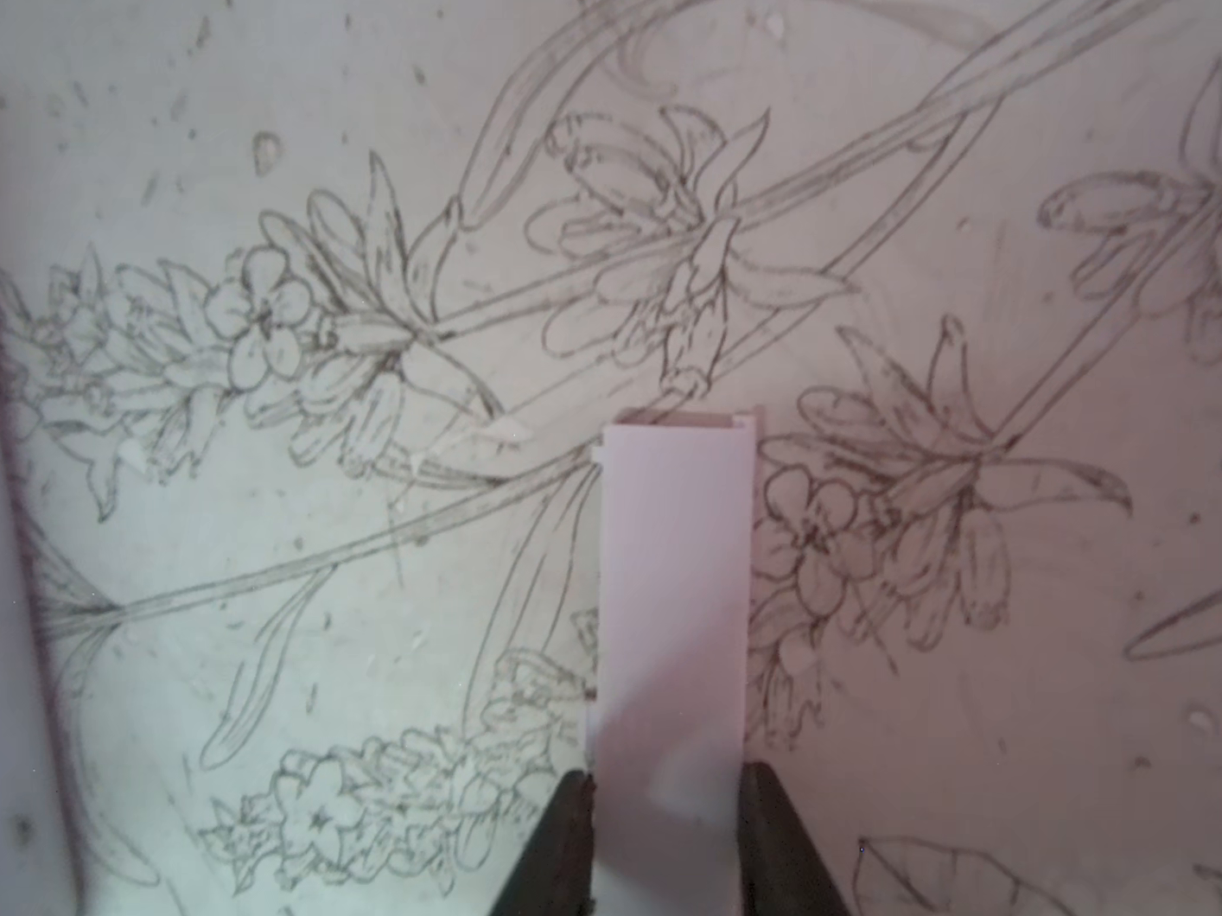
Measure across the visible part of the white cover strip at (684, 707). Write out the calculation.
Actual size ≈ 2.5 cm
Edges: (592, 705), (745, 709)
Size in pixels = √((745 − 592)² + (709 − 705)²) = 153 px
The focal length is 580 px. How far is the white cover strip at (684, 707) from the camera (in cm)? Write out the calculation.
Depth = focal length × actual size ÷ size in pixels = 580 × 2.5 ÷ 153 = 9.5 cm
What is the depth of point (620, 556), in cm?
9.5
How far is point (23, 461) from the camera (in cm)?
11.2
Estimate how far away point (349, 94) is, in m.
0.099
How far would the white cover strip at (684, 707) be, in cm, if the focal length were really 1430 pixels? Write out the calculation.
Depth = focal length × actual size ÷ size in pixels = 1430 × 2.5 ÷ 153 = 23.4 cm
